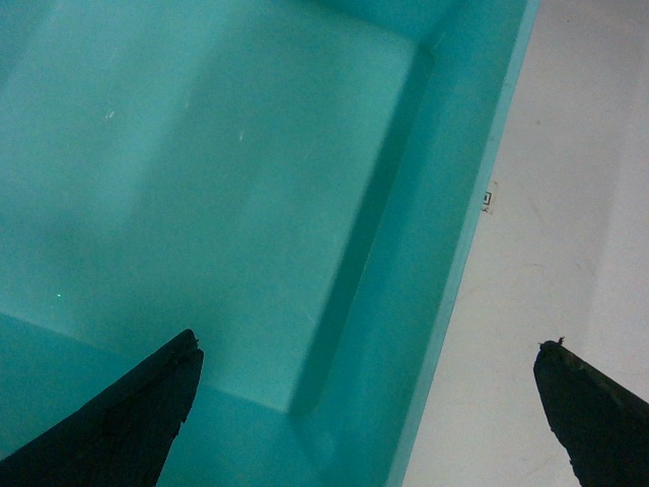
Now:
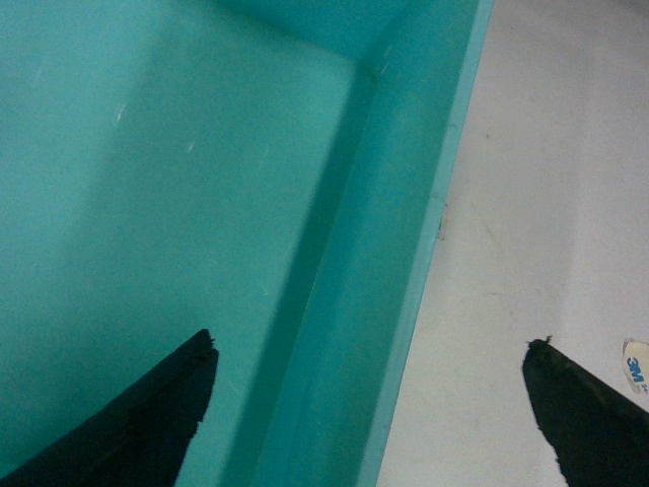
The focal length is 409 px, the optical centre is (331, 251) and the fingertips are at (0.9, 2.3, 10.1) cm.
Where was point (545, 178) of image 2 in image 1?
[589, 161]
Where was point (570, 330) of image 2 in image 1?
[608, 302]
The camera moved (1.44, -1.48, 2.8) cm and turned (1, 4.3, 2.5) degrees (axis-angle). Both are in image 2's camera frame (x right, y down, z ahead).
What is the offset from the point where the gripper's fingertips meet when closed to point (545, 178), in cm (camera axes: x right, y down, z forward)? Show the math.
In image 1: (589, 161)
Lens distortion: small
Corrected for the turn = (589, 161) rotated by (-1, -4.3, -2.5) degrees = (543, 162)
Shift in y = 162 − 178 = -16 px
Pixels from centre = 162 − 251 = -89 px
Depth = (focal length × move down − pixels from centre × move ahead) / shift = (409 × (-1.48) − (-89) × 2.8) / (-16) = (-605.32 − (-249.2)) / (-16) = -356.12 / (-16) = 22.3 cm
Right of the camera = (x − centre x) × depth / focal length = (545 − 331) × 22.3 / 409 = 11.7 cm
Down from the camera = (y − centre y) × depth / focal length = (178 − 251) × 22.3 / 409 = -4.0 cm
From the fingertips = (right, down, depth) − fingertips = (11.7, -4.0, 22.3) − (0.9, 2.3, 10.1) = (10.8, -6.3, 12.2) cm
If I closed now, would that point be between the fingertips? no
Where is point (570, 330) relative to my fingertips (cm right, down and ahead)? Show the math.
In image 1: (608, 302)
Lens distortion: small
Corrected for the turn = (608, 302) rotated by (-1, -4.3, -2.5) degrees = (568, 296)
Shift in y = 296 − 330 = -34 px
Pixels from centre = 296 − 251 = 45 px
Depth = (focal length × move down − pixels from centre × move ahead) / shift = (409 × (-1.48) − 45 × 2.8) / (-34) = (-605.32 − 126) / (-34) = -731.32 / (-34) = 21.5 cm
Right of the camera = (x − centre x) × depth / focal length = (570 − 331) × 21.5 / 409 = 12.6 cm
Down from the camera = (y − centre y) × depth / focal length = (330 − 251) × 21.5 / 409 = 4.2 cm
From the fingertips = (right, down, depth) − fingertips = (12.6, 4.2, 21.5) − (0.9, 2.3, 10.1) = (11.7, 1.9, 11.4) cm
If I closed now, would that point be between the fingertips? no
